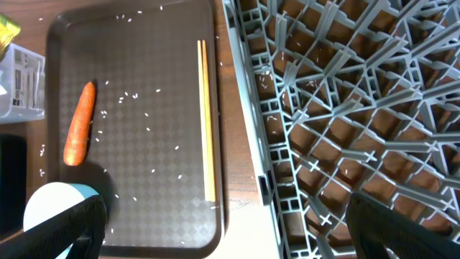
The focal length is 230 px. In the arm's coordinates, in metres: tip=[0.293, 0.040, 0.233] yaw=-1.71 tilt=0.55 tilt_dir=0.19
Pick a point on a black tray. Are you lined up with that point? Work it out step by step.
Black tray: at (136, 54)
Where the gripper would land: (256, 176)
Gap right in the picture ≈ -0.201 m
Gap up in the picture ≈ 0.180 m
Picture right, in the arm's axes = (cos(yaw), sin(yaw)) = (cos(-1.71), sin(-1.71)) = (-0.139, -0.990)
Picture up, in the arm's axes = (-sin(yaw), cos(yaw)) = (0.990, -0.139)
Move = gap right × picture right + gap up × picture up = -0.201 × (-0.139, -0.990) + 0.180 × (0.990, -0.139) = (0.206, 0.174) m
Goal = tip + move = (0.293, 0.040) + (0.206, 0.174) = (0.499, 0.214) m
Distance to move = √(0.206² + 0.174²) = 0.270 m
Lined up (within 0.02 m)? 0.270 ≥ 0.02, so no
